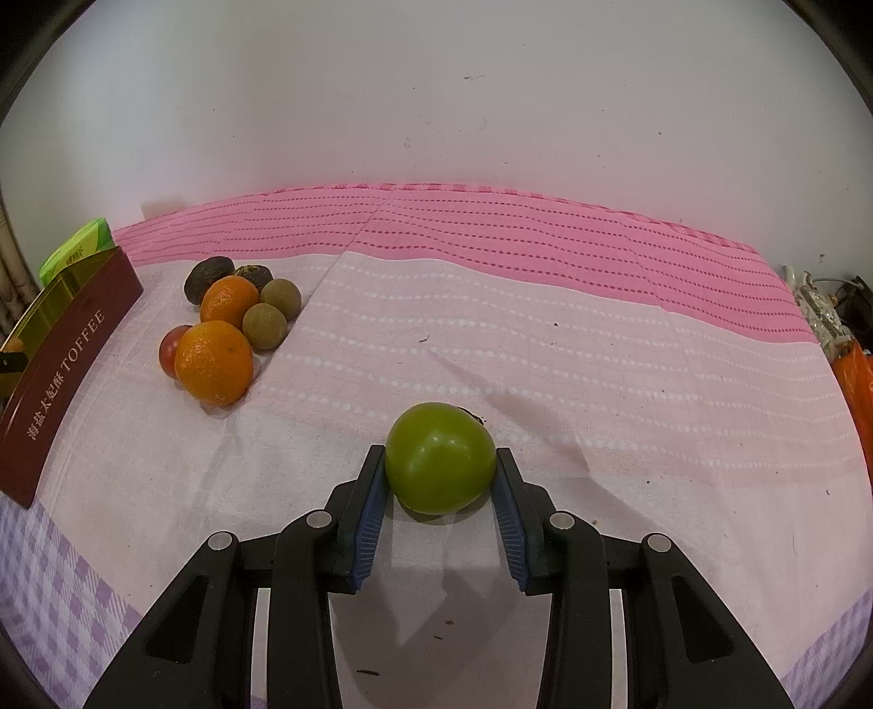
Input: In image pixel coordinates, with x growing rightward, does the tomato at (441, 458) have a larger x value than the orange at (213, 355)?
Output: Yes
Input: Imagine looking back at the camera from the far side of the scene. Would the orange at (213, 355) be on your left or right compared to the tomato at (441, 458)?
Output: Right
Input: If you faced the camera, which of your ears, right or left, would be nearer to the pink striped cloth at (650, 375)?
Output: Left
